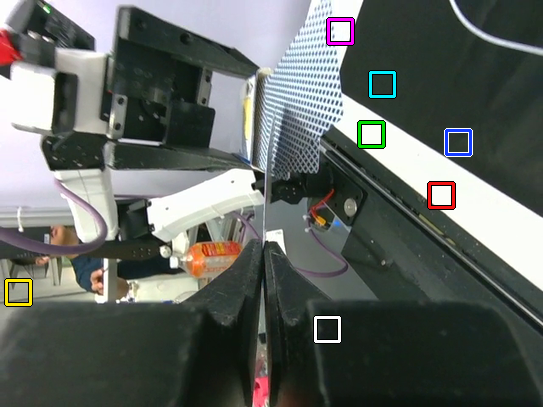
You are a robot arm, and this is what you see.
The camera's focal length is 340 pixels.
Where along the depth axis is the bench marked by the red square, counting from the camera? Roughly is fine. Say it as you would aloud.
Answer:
forty-one centimetres
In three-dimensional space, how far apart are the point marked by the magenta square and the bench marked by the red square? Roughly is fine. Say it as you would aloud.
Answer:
thirty-five centimetres
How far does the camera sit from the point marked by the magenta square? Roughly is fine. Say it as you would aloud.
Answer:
fifty-eight centimetres
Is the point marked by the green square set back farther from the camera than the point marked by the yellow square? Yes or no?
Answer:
no
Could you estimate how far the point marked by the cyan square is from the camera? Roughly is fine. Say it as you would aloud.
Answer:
forty-nine centimetres
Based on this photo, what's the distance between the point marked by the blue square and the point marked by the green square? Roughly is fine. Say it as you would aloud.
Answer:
fifteen centimetres
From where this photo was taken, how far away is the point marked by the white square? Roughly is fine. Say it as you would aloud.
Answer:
four centimetres
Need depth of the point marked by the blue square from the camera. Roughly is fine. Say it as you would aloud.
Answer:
thirty-nine centimetres
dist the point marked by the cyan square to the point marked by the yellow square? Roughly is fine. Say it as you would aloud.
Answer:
three hundred three centimetres
